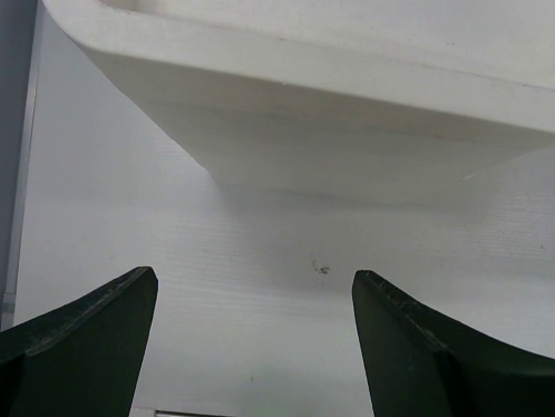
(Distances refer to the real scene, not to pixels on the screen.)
Let me check the distance from the spot at x=378, y=118 to the spot at x=495, y=112.
3.8 centimetres.
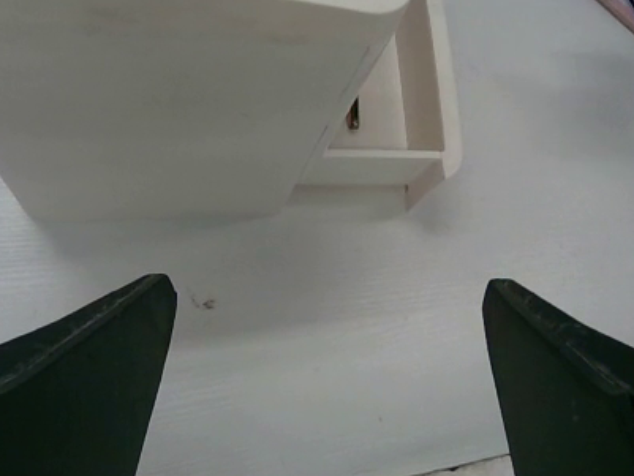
Let me check the distance from the spot at x=464, y=230 to the spot at x=290, y=324.
15.9 centimetres.
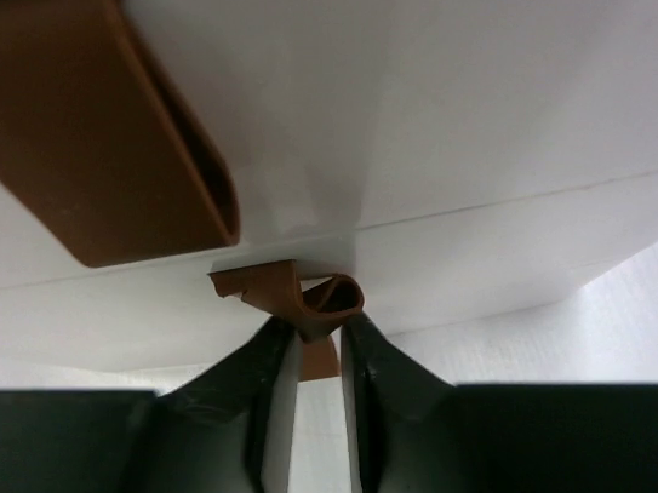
Let me check the distance from the spot at x=430, y=399 to the spot at x=161, y=342.
12.5 centimetres.
